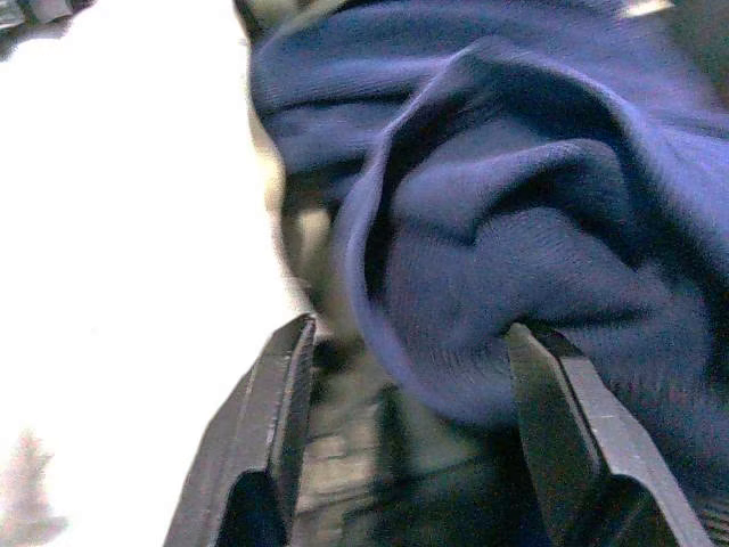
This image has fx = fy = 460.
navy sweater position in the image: (512, 228)
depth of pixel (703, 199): 0.088 m.
